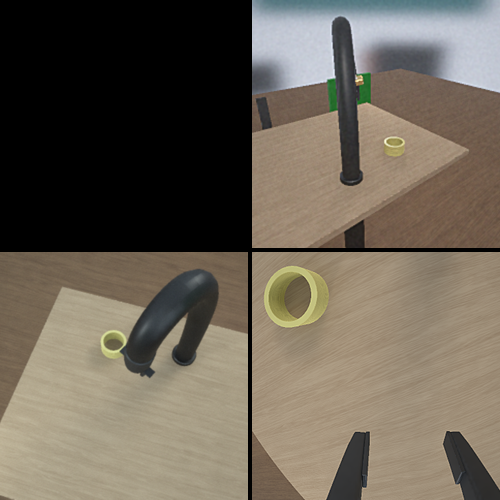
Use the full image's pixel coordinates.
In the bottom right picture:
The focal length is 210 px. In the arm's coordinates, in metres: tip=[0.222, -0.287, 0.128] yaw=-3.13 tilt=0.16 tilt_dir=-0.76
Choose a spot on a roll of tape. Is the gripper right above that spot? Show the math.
Roll of tape: pixel (278, 294)
Spot straight below the gripper: (405, 354)
Error right in the picture ~ -0.209 m
Error up in the picture ~ 0.101 m
Picture right, in the arm's axes = (cos(yaw), sin(yaw)) = (cos(-3.13), sin(-3.13)) = (-1.000, -0.012)
Picture up, in the arm's axes = (-sin(yaw), cos(yaw)) = (0.012, -1.000)
Move = error right * picture right + error up * picture up = -0.209 * (-1.000, -0.012) + 0.101 * (0.012, -1.000) = (0.210, -0.098) m
Goal = tip + move = (0.222, -0.287) + (0.210, -0.098) = (0.432, -0.385) m
Length of the move = sqrt(0.210**2 + (-0.098)**2) = 0.232 m
Lined up (within 0.02 m)? 0.232 >= 0.02, so no
